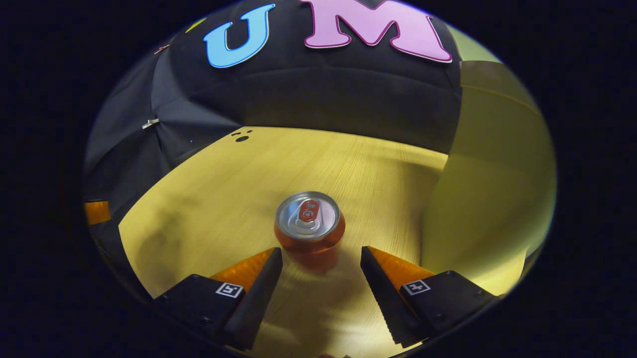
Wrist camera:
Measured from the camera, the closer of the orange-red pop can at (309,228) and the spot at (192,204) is the orange-red pop can at (309,228).
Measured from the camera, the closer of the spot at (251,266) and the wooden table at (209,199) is the spot at (251,266).
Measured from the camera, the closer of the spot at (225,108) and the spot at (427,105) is the spot at (427,105).
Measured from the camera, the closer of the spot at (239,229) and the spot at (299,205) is the spot at (299,205).
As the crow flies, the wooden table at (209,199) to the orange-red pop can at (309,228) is 286 millimeters.
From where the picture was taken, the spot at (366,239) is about 218 millimeters away.
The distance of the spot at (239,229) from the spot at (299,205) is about 161 millimeters.
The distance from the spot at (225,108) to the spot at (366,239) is 704 millimeters.
